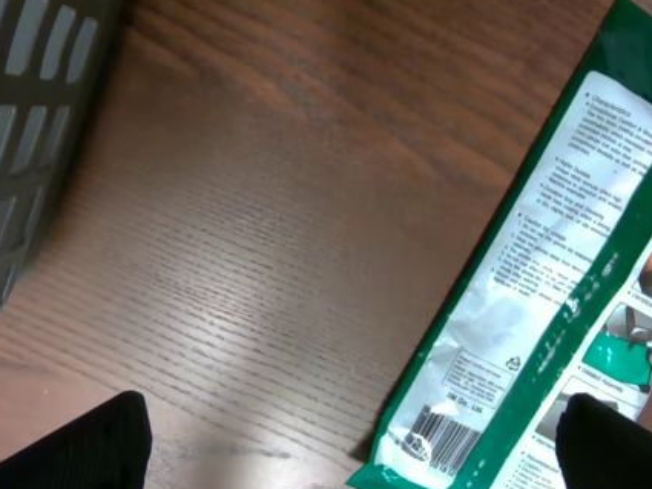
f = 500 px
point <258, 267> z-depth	0.27 metres
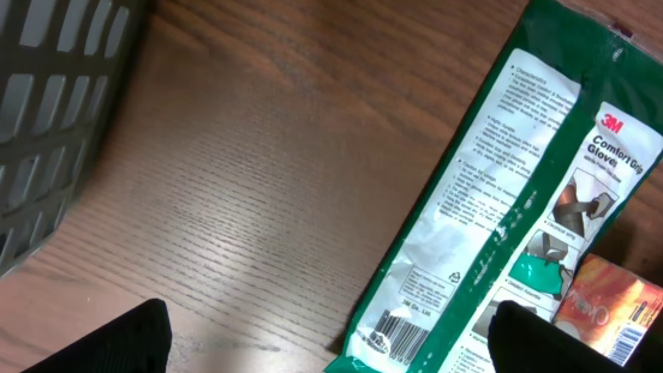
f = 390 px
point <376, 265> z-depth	0.28 metres
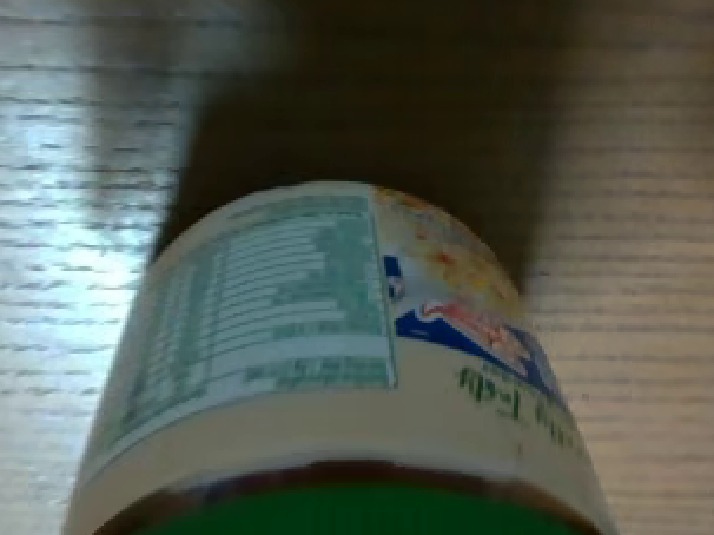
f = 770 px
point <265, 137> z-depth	0.11 metres
